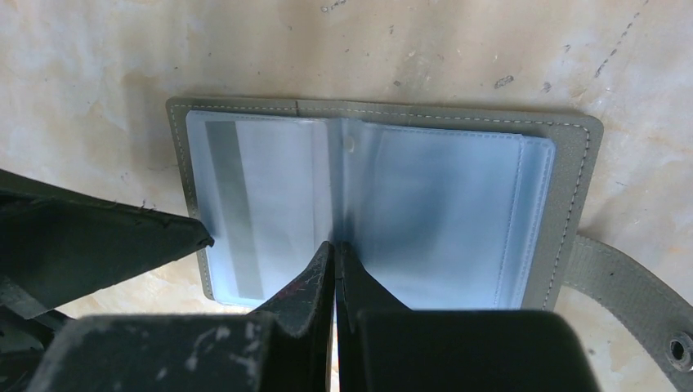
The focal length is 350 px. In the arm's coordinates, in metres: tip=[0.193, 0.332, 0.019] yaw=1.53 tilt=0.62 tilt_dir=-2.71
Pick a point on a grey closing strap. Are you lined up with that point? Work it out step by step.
Grey closing strap: pixel (605, 273)
Spot straight below the gripper: (337, 247)
Error right in the image ~ 0.097 m
Error up in the image ~ 0.005 m, ignoring height (the point only appears below the landing spot because of the viewpoint)
Image right, in the arm's axes = (cos(yaw), sin(yaw)) = (cos(1.53), sin(1.53)) = (0.041, 0.999)
Image up, in the arm's axes = (-sin(yaw), cos(yaw)) = (-0.999, 0.041)
Move = error right * image right + error up * image up = 0.097 * (0.041, 0.999) + 0.005 * (-0.999, 0.041) = (-0.001, 0.097) m
Goal = tip + move = (0.193, 0.332) + (-0.001, 0.097) = (0.192, 0.429) m
Distance to move = sqrt((-0.001)**2 + 0.097**2) = 0.097 m
Lined up (within 0.02 m)? 0.097 >= 0.02, so no
